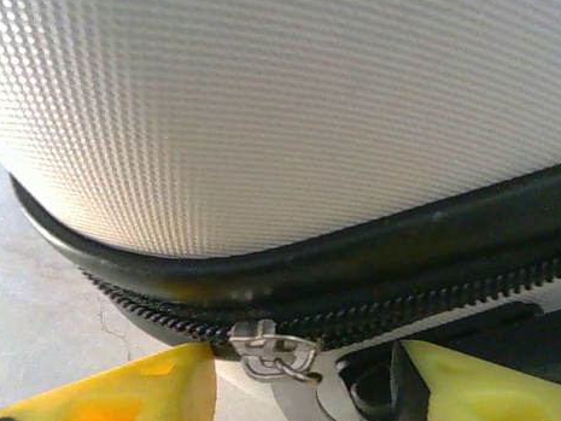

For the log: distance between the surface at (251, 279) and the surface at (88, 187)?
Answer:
2.7 cm
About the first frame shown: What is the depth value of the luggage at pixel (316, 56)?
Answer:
5.3 cm
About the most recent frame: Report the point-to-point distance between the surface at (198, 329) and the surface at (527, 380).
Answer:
5.3 cm
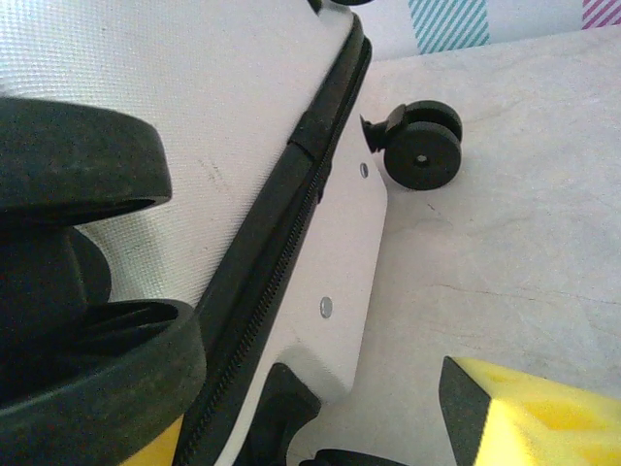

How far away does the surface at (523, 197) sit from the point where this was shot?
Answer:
26.2 cm
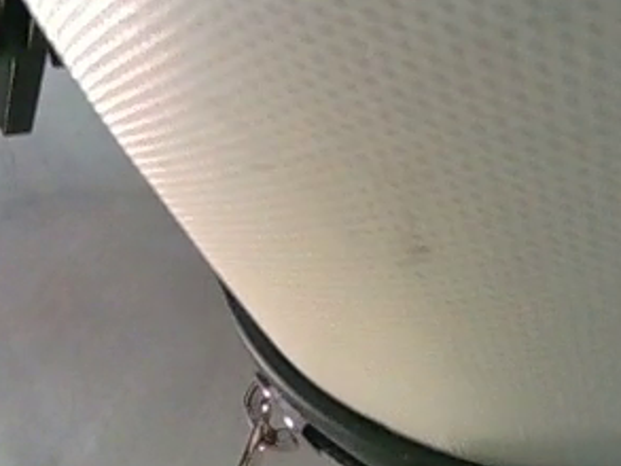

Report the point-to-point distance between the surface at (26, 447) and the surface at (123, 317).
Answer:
5.2 cm
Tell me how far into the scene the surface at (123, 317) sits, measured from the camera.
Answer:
27.0 cm
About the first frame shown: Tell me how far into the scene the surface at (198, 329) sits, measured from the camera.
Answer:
8.3 cm
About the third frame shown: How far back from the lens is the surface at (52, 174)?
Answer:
32.0 cm
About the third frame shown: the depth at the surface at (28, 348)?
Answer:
27.6 cm
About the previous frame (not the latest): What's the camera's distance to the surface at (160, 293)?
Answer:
10.4 cm
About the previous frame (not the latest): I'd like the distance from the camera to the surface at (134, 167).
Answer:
6.1 cm
